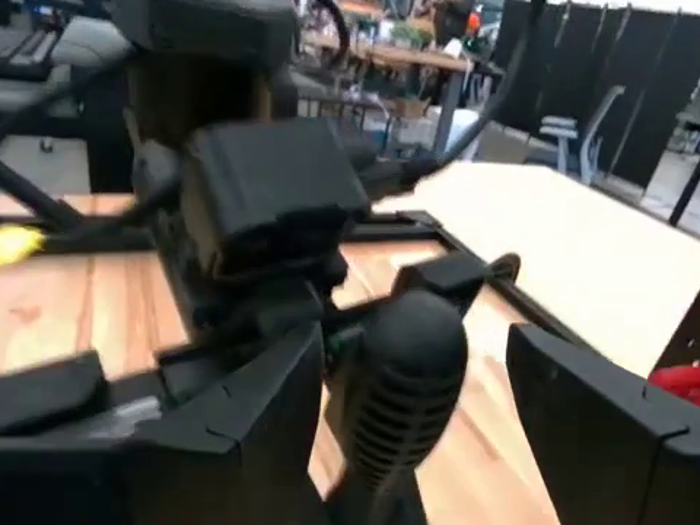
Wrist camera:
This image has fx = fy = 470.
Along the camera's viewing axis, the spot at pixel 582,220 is 1.06 metres out.
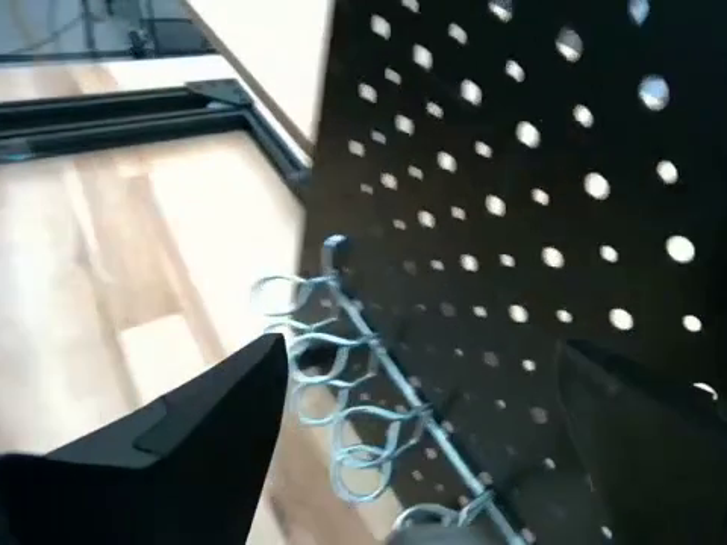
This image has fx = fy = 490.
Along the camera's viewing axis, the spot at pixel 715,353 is 0.11 metres out.
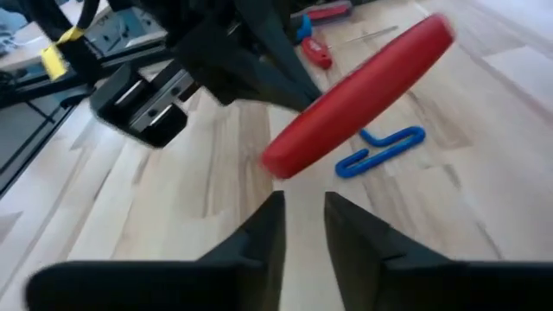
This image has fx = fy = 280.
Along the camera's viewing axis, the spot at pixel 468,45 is 0.30 metres out.
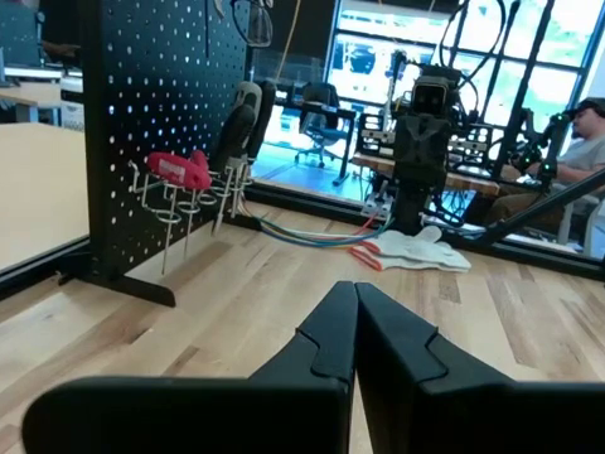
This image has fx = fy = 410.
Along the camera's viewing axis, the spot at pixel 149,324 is 0.35 metres out.
